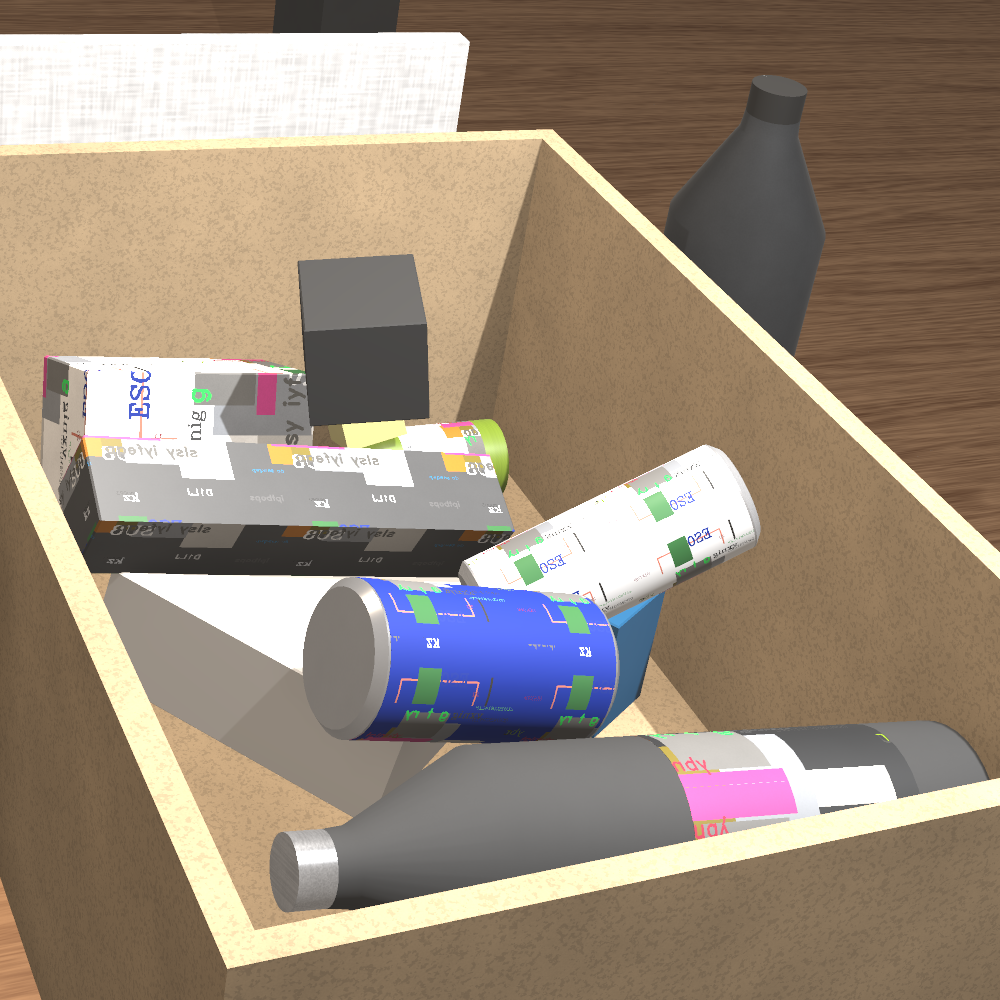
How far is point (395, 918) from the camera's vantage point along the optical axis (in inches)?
25.14

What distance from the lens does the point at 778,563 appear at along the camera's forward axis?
3.350ft

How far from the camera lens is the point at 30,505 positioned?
31.49 inches

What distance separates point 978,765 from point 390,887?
0.276 m

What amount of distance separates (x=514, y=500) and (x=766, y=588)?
272 millimetres

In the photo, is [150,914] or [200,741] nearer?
[150,914]

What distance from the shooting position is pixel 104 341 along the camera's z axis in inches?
45.55

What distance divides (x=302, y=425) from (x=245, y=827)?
0.214 meters

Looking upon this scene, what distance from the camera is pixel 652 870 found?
2.218ft

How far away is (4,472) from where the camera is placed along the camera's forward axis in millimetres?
828

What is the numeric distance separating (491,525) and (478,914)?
33.0 centimetres

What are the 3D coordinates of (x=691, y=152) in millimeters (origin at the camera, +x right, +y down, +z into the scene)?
(388, -703, 4084)

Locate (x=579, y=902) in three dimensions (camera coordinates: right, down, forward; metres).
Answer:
(0.026, 0.132, 0.663)

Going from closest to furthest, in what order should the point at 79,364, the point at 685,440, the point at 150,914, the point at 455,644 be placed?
the point at 150,914
the point at 455,644
the point at 79,364
the point at 685,440

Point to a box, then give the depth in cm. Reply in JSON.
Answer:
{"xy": [364, 340], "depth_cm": 98.8}

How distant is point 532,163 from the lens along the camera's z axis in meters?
1.212

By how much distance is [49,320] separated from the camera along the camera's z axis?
1.135 metres

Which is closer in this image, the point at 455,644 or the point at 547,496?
the point at 455,644
